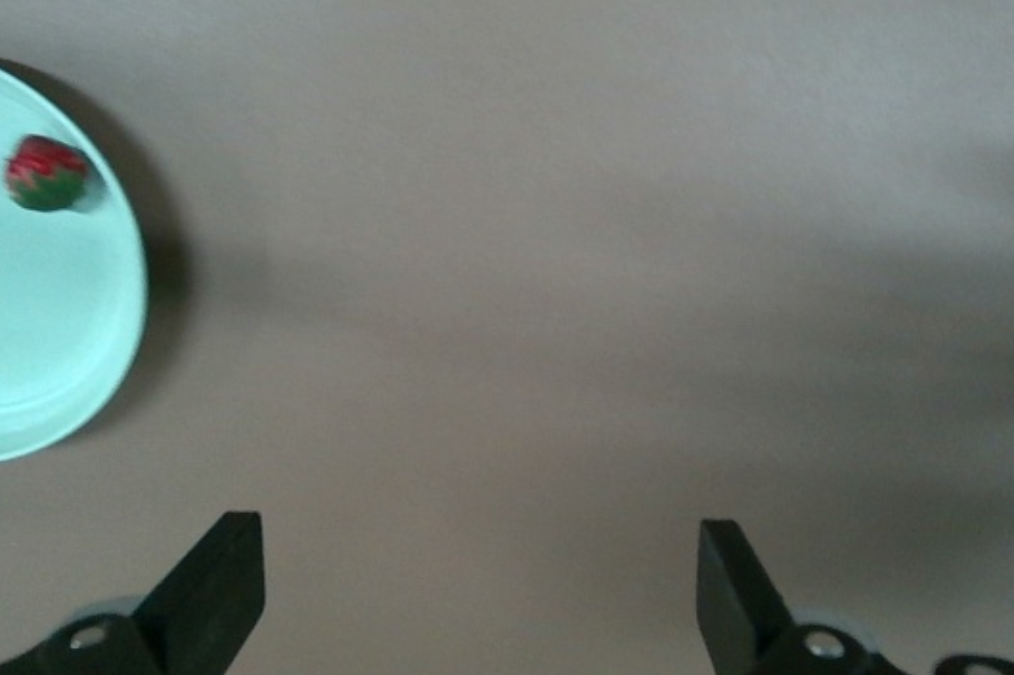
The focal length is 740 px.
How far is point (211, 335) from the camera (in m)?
0.371
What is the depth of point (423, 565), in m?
0.409
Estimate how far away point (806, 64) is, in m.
0.354
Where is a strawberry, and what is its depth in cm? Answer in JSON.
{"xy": [48, 171], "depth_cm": 32.0}
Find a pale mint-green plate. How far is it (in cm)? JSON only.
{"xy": [27, 299], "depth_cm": 35.7}
